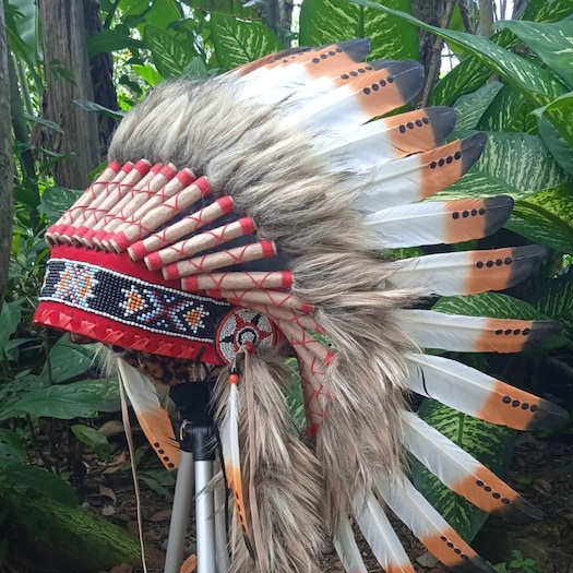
* **the broad green leaf at x=474, y=444 to the feather quill at x=475, y=332 dist:** 0.337 m
* **camera depth of the feather quill at x=475, y=332:** 1.121 m
* **the broad green leaf at x=474, y=444 depth value:** 1.414 m
* **dist the red felt trim at x=121, y=333 to the point at x=141, y=123:** 0.238 m
* **the point at x=479, y=402 depth estimate:** 1.120 m
* **Euclidean the point at x=479, y=487–the point at x=534, y=559:** 0.471 m
